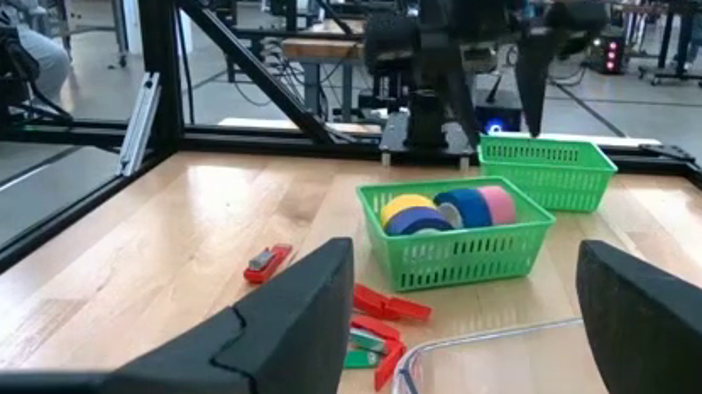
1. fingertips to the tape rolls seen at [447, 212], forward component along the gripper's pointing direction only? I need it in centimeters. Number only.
33.8
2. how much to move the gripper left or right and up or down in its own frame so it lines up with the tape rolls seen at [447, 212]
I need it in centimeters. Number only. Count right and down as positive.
1.3, 14.3
